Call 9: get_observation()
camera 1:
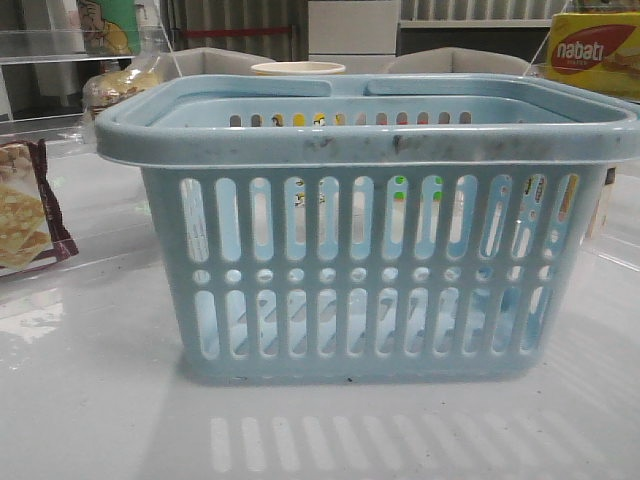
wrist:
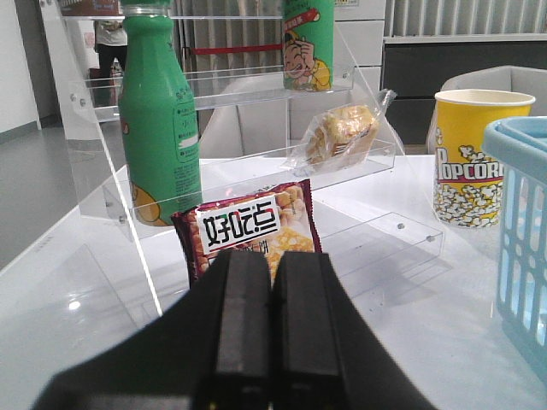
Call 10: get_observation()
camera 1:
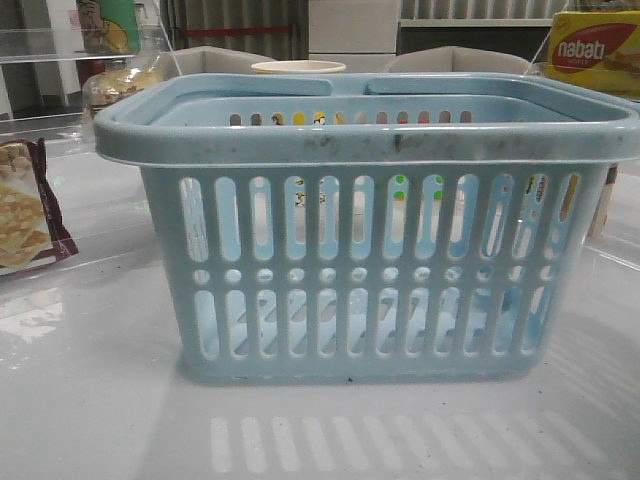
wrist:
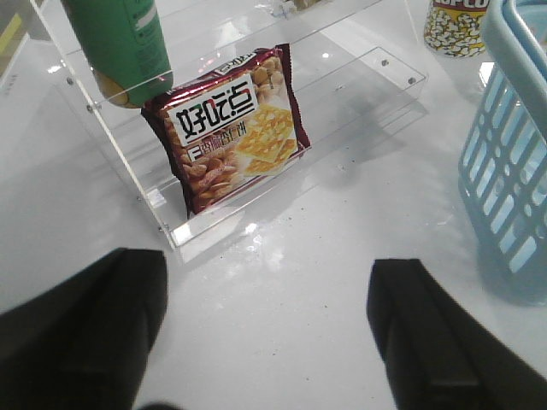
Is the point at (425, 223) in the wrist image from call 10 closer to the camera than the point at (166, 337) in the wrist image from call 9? No.
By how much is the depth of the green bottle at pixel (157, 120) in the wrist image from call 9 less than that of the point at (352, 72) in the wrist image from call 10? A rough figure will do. 20 cm.
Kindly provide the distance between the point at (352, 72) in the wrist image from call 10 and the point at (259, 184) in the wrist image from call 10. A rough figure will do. 23 cm.
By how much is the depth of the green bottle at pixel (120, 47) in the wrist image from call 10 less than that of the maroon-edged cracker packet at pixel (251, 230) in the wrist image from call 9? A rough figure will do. 5 cm.
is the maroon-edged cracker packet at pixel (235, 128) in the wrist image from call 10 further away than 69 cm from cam No.
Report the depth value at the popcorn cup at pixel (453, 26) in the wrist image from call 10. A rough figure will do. 53 cm.
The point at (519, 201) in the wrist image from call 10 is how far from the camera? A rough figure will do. 33 cm.
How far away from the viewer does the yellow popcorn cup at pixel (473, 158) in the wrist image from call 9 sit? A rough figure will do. 55 cm.
